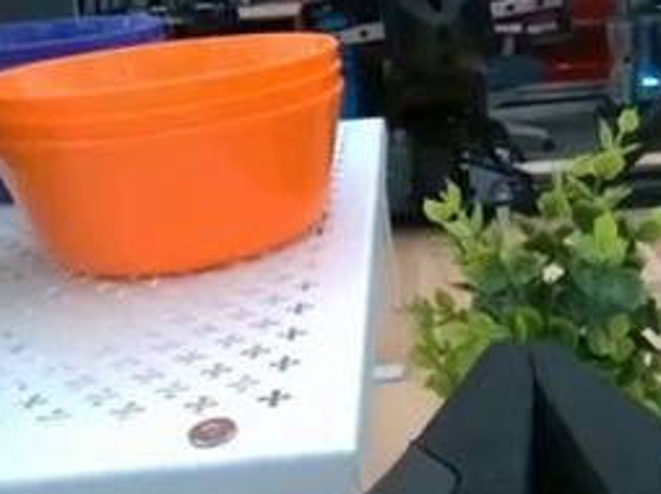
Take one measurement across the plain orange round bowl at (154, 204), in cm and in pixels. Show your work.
Physical size ≈ 9.7 cm
Opposite edges: (18, 206), (328, 170)
Size in pixels = √((328 - 18)² + (206 - 170)²) = 312 px
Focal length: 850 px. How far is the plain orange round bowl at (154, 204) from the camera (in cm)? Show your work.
Distance = focal length · physical size / size in pixels = 850 · 9.7 / 312 = 26.4 cm
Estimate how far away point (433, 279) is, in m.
0.638
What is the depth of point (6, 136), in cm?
24.7
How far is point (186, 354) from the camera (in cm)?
21.2
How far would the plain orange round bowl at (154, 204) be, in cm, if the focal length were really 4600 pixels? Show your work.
Distance = focal length · physical size / size in pixels = 4600 · 9.7 / 312 = 143.0 cm
